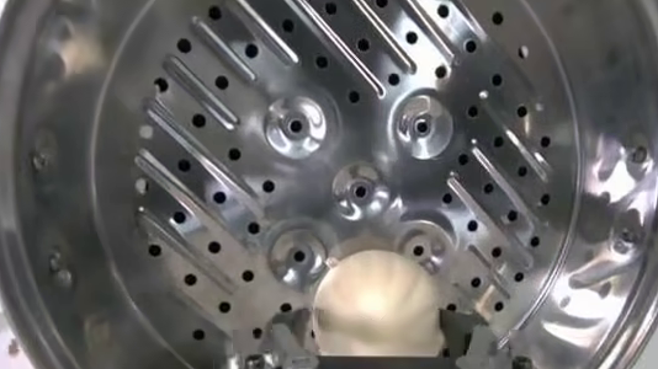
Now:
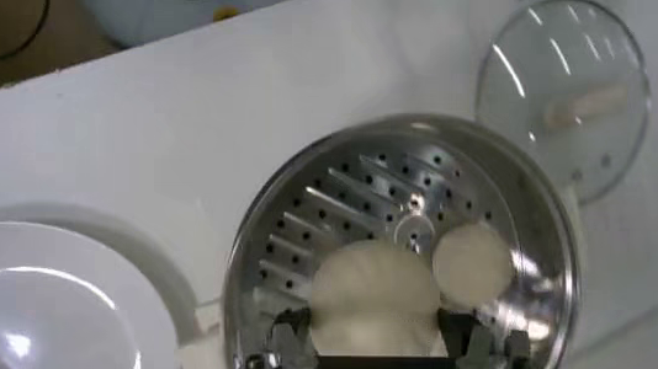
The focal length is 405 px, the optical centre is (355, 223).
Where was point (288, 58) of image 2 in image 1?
out of view
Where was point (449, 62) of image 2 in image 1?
out of view
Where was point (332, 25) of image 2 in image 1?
out of view
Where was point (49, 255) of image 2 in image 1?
out of view
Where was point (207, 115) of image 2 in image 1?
out of view
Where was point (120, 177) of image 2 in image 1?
out of view
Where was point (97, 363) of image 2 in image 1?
out of view
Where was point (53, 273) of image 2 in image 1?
out of view
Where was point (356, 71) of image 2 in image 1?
out of view
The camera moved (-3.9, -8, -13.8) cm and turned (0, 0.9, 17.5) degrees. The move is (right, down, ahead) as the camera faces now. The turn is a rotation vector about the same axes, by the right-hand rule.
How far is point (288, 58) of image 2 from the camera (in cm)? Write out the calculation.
In image 1: out of view, so can't triangulate
Depth by eye ≈ 47.0 cm
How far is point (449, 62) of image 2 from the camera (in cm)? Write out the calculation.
In image 1: out of view, so can't triangulate
Depth by eye ≈ 51.7 cm
